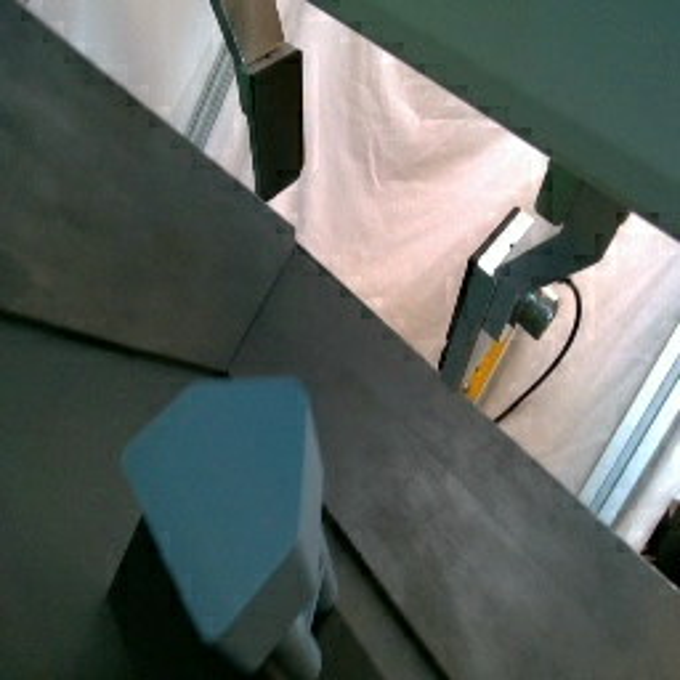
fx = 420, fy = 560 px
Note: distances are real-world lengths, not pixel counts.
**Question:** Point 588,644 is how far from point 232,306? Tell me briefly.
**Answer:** Best guess: 446 mm.

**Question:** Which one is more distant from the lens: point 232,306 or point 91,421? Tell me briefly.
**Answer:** I'd go with point 232,306.

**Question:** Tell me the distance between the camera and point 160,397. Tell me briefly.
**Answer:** Around 390 mm.

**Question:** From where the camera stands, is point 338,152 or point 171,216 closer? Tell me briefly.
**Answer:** Point 171,216 is nearer the lens.

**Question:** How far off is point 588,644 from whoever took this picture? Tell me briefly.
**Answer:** Close to 344 mm.

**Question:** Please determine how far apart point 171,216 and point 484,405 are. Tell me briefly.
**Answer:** Close to 435 mm.

